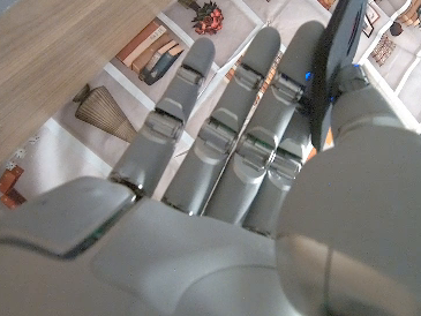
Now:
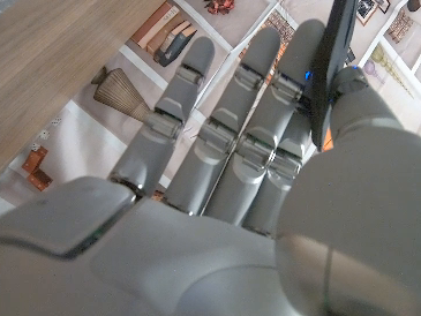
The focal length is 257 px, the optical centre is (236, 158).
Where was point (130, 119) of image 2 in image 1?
[113, 137]
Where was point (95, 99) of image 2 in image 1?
[76, 117]
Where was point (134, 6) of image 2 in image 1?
[119, 26]
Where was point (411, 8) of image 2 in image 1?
[393, 33]
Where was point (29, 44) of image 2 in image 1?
[3, 65]
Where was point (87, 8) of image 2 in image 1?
[67, 29]
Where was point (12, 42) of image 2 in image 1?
out of view
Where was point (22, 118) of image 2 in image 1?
out of view
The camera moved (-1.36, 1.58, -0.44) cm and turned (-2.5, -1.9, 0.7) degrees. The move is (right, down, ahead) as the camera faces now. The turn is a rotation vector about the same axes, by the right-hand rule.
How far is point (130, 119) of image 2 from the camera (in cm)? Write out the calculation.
In image 1: (113, 137)
Lens distortion: small
Corrected for the turn = (113, 137) rotated by (2.5, 1.9, -0.7) degrees = (122, 128)
Shift in y = 128 - 119 = 9 px, too small to triangulate
Depth ~ 51.6 cm
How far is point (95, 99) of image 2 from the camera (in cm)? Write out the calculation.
In image 1: (76, 117)
Lens distortion: small, but non-square pixels can throw off triangulation
Depth ~ 49.7 cm
